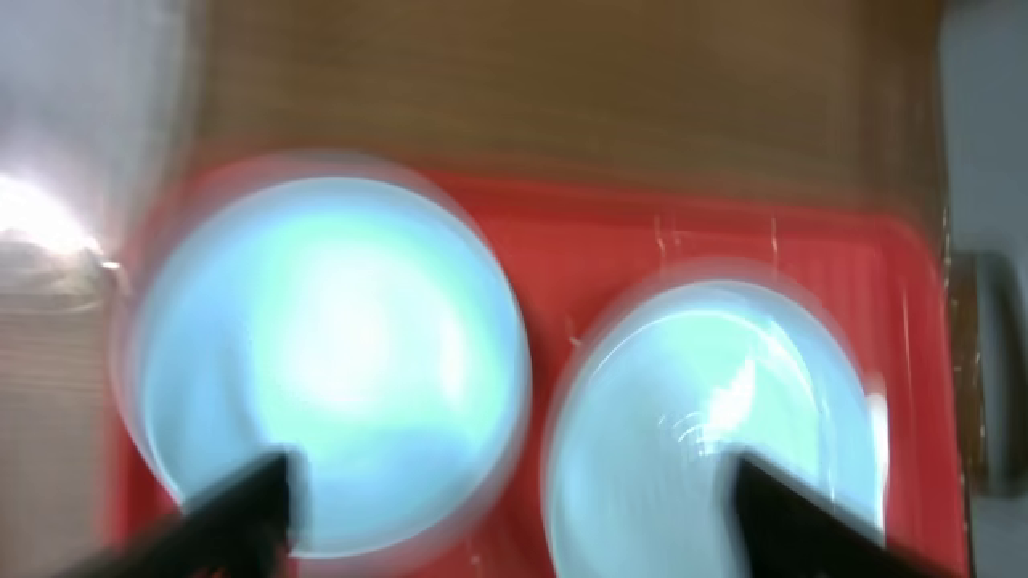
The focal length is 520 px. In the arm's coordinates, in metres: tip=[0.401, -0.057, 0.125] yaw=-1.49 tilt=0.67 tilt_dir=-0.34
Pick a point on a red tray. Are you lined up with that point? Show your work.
Red tray: at (583, 240)
Going straight down, the gripper lands at: (415, 415)
Gap right in the image ≈ 0.079 m
Gap up in the image ≈ 0.083 m
Image right, in the arm's axes = (cos(yaw), sin(yaw)) = (cos(-1.49), sin(-1.49)) = (0.081, -0.997)
Image up, in the arm's axes = (-sin(yaw), cos(yaw)) = (0.997, 0.081)
Move = gap right · image right + gap up · image up = 0.079 · (0.081, -0.997) + 0.083 · (0.997, 0.081) = (0.089, -0.072) m
Target = tip + move = (0.401, -0.057) + (0.089, -0.072) = (0.490, -0.129) m
Length of the move = √(0.089² + (-0.072)²) = 0.114 m
Lined up (within 0.02 m)? 0.114 ≥ 0.02, so no
